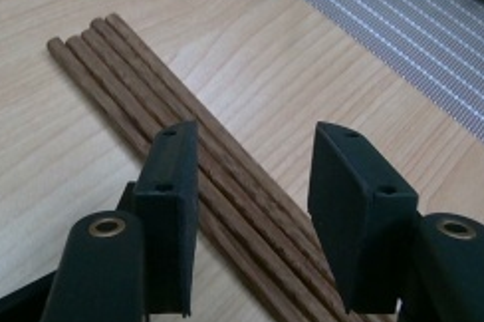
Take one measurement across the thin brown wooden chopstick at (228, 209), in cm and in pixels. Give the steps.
Physical size ~ 3.2 cm
Endpoints: (203, 231), (267, 177)
Size in pixels = sqrt((267 - 203)**2 + (231 - 177)**2) = 84 px
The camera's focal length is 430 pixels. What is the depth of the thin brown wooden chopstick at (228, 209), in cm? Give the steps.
Distance = focal length * physical size / size in pixels = 430 * 3.2 / 84 = 16.4 cm
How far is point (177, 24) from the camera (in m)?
0.201
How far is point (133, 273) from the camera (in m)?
0.061
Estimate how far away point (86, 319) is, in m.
0.053
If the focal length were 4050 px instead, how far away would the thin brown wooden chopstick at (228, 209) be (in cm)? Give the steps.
Distance = focal length * physical size / size in pixels = 4050 * 3.2 / 84 = 154.3 cm
